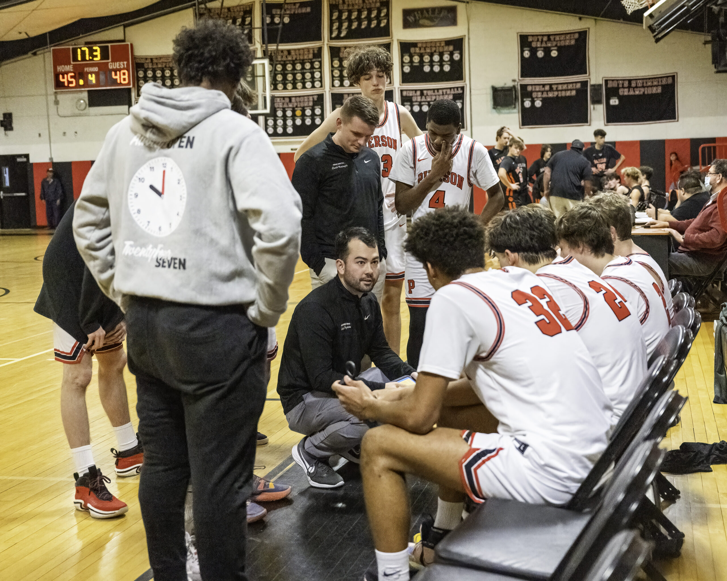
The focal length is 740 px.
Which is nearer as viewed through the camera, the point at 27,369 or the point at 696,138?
the point at 27,369

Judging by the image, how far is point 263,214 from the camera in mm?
1777

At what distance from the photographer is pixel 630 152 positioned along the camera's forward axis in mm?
15422

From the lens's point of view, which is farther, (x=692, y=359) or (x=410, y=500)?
(x=692, y=359)

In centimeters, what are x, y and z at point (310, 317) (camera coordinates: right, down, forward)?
(-24, 12, 334)

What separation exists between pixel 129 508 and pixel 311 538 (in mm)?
895

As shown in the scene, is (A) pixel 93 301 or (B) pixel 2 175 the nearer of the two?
(A) pixel 93 301

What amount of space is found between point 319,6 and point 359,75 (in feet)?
41.9

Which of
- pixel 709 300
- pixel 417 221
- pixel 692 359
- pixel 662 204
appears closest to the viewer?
pixel 417 221

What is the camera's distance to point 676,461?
3523mm

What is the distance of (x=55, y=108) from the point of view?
18484 mm

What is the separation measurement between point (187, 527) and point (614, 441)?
1.59 meters

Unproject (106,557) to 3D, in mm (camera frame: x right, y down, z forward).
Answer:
(-948, 987, 2734)

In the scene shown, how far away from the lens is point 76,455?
3164 millimetres

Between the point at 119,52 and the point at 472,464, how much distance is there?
17.3 m

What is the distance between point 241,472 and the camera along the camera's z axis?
6.36 ft

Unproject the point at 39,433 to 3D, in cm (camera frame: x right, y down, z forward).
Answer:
(-184, 82, 421)

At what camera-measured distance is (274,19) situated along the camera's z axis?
638 inches

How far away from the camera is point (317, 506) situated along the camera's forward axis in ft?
10.2

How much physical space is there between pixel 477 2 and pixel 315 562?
15.3 metres

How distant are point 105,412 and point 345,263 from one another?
1.53 meters

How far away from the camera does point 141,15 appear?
1717 cm

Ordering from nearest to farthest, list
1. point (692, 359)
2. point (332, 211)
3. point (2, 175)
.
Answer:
point (332, 211)
point (692, 359)
point (2, 175)
